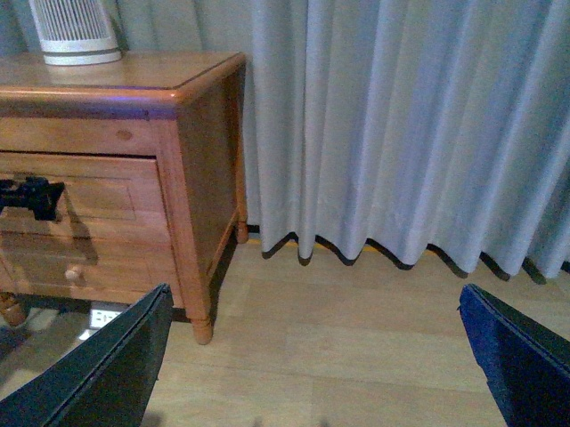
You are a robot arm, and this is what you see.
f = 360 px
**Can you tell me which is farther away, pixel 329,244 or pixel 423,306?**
pixel 329,244

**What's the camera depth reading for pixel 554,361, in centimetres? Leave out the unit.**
7.0

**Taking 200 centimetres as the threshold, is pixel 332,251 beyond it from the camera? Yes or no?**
no

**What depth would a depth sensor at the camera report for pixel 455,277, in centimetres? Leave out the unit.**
91.6

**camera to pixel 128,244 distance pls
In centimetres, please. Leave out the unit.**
58.0

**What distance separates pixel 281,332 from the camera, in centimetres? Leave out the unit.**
76.3

